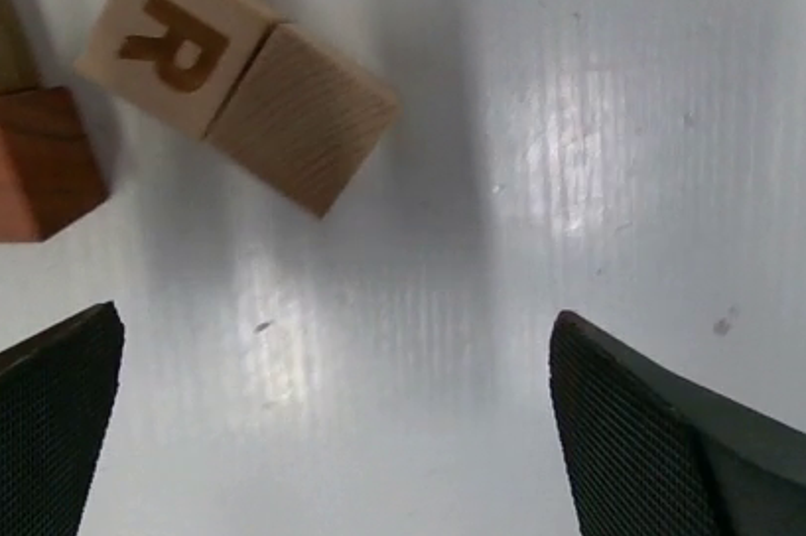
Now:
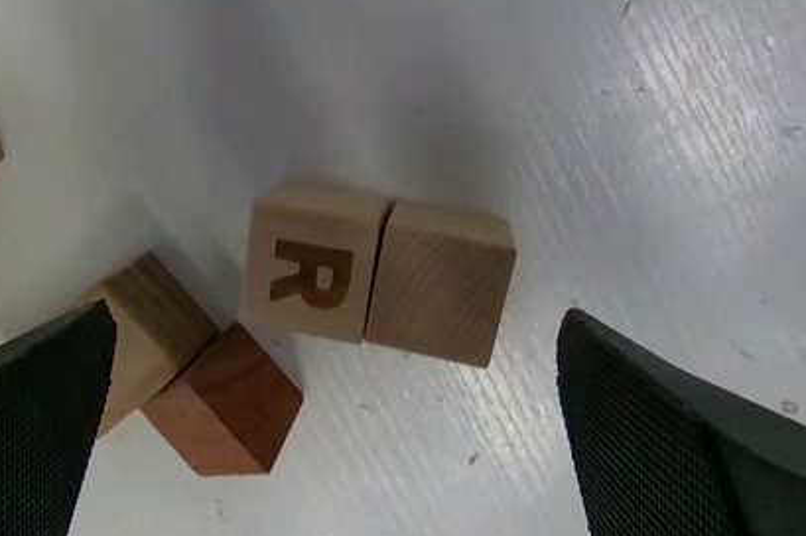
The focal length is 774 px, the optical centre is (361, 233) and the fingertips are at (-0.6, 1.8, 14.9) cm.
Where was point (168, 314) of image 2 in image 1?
out of view
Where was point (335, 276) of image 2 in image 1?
[201, 58]
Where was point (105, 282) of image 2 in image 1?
out of view
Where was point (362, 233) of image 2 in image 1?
[249, 24]
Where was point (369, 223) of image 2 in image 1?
[259, 17]
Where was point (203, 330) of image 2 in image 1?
[25, 75]
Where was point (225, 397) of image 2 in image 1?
[25, 144]
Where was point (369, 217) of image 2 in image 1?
[262, 11]
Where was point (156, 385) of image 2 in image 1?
out of view
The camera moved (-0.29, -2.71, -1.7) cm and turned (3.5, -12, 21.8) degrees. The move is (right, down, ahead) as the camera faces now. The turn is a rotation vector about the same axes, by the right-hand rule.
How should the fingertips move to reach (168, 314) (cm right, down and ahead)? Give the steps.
Same point in image 1: out of view, so can't triangulate
Depth ≈ 19.8 cm
Right of the camera = (x - centre x) · depth / focal length = (168 - 361) · 19.8 / 774 = -4.9 cm
Down from the camera = (y - centre y) · depth / focal length = (314 - 233) · 19.8 / 774 = 2.1 cm
Offset = (right, down, depth) - fingertips = (-4.9, 2.1, 19.8) - (-0.6, 1.8, 14.9) = (-4.3, 0.3, 4.9) cm
If I closed now, would that point be between the fingertips? no
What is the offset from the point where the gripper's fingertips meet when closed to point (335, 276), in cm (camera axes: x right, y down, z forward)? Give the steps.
Same point in image 1: (201, 58)
Lens distortion: small
Corrected for the turn = (201, 58) rotated by (-3.5, 12, -21.8) degrees = (320, 149)
Disparity in y = 149 - 276 = -127 px
Pixels from centre = 149 - 233 = -84 px
Depth = (focal length · move down - pixels from centre · move ahead) / disparity = (774 · (-2.71) - (-84) · (-1.7)) / (-127) = (-2097.54 - 142.8) / (-127) = -2240.34 / (-127) = 17.6 cm
Right of the camera = (x - centre x) · depth / focal length = (335 - 361) · 17.6 / 774 = -0.6 cm
Down from the camera = (y - centre y) · depth / focal length = (276 - 233) · 17.6 / 774 = 1.0 cm
Offset = (right, down, depth) - fingertips = (-0.6, 1.0, 17.6) - (-0.6, 1.8, 14.9) = (0.0, -0.8, 2.7) cm
If I closed now, would that point be between the fingertips? no
